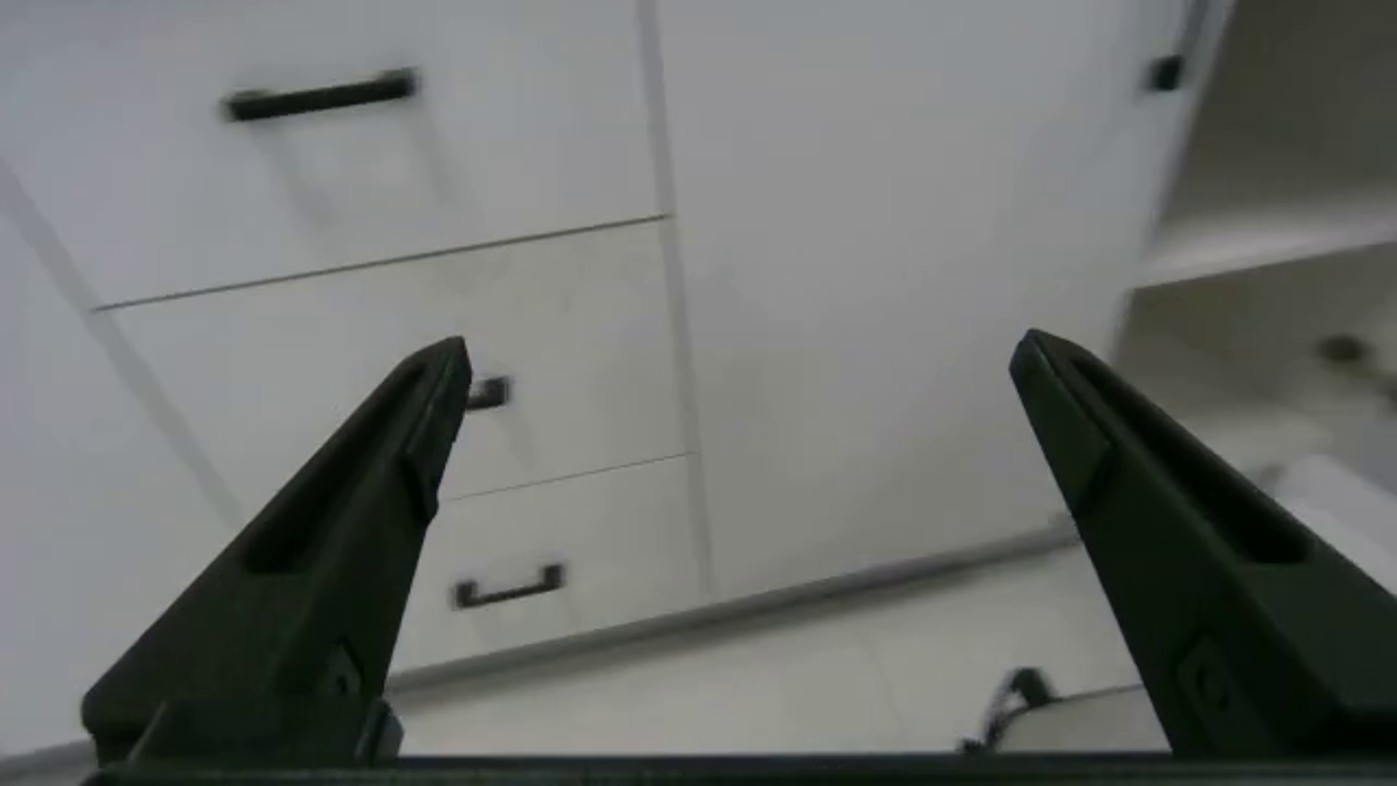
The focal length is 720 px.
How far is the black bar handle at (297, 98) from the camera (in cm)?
38.6
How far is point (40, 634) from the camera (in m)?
0.606
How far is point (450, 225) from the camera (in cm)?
46.9
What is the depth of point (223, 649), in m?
0.069
